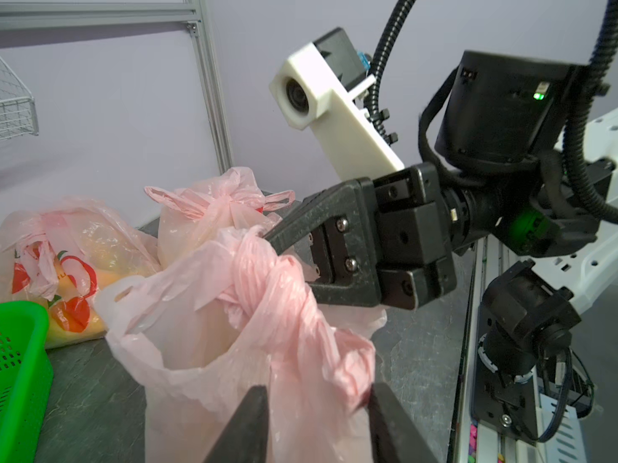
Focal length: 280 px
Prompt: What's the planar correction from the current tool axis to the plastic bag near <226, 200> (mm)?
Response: Left 139 mm, down 66 mm.

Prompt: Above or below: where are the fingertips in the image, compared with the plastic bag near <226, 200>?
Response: Below.

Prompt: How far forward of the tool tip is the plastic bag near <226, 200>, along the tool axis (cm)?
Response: 37.7 cm.

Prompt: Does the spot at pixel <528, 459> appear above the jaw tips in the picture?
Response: No.

